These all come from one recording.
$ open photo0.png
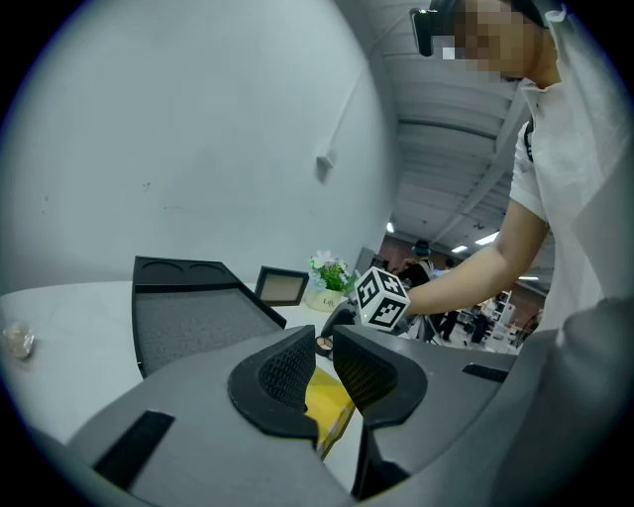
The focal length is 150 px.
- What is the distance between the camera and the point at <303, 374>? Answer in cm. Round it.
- About 9 cm from the camera.
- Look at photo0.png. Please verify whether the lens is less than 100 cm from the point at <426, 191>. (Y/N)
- N
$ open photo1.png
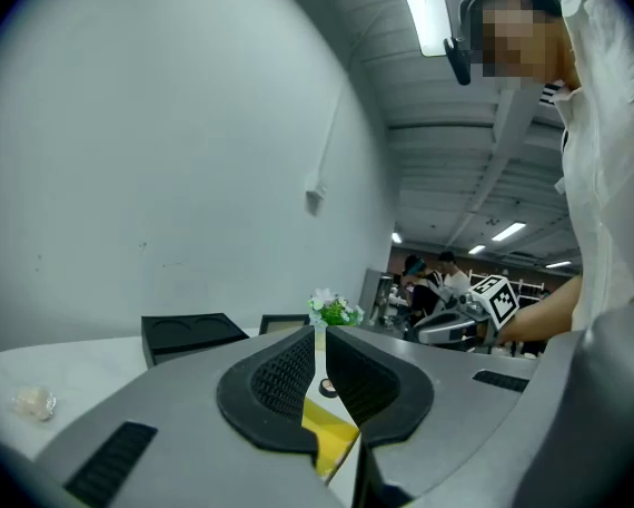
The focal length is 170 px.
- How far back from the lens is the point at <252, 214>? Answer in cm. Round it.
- Maybe 50 cm.
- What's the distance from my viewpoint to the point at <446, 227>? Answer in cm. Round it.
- The point at <446, 227> sits about 349 cm away.
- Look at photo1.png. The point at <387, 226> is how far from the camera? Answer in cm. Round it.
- I'd estimate 199 cm.
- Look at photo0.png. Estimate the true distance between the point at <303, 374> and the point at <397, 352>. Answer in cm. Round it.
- My estimate is 7 cm.
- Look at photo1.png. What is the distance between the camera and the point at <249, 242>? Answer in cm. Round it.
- 51 cm or so.
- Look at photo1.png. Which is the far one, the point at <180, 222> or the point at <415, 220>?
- I think the point at <415, 220>.
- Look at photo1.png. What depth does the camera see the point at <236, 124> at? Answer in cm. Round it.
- 38 cm.
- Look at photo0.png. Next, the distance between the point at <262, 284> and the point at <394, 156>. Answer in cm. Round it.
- Just about 197 cm.
